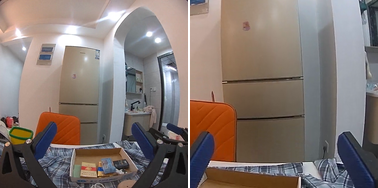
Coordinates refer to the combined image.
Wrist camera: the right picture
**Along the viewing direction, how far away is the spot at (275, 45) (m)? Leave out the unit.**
1.083

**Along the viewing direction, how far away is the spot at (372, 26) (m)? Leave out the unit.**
1.587

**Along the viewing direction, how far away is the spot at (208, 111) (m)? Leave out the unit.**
0.600

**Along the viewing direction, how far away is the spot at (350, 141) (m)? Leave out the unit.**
0.099

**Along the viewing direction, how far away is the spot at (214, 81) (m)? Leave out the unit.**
1.575

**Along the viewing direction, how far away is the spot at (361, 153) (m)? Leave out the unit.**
0.087

